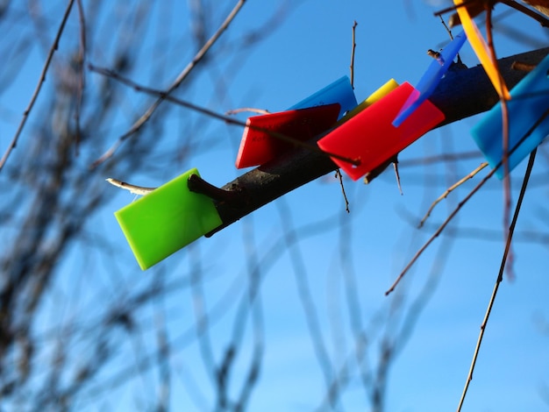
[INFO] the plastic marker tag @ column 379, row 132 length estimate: 5.9cm
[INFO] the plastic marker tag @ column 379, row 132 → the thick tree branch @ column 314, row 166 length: 4.6cm
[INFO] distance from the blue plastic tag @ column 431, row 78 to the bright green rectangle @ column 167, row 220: 16.1cm
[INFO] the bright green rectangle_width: 3.5cm
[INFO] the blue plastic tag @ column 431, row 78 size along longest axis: 6.2cm
